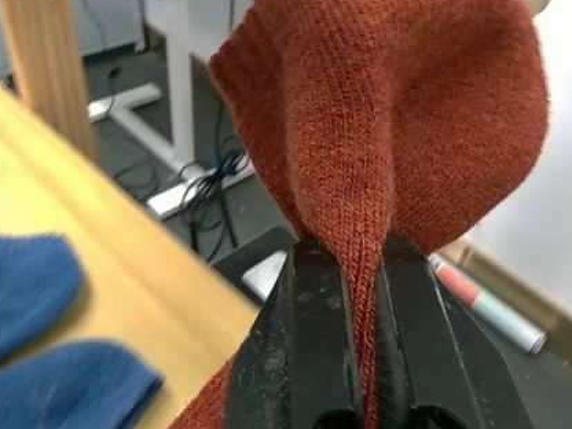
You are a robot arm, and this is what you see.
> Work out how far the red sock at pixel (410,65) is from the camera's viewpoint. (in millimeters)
92 millimetres
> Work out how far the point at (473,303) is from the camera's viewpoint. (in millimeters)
1178 millimetres
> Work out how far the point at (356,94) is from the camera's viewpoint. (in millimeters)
85 millimetres
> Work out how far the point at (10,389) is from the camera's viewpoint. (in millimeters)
272 millimetres
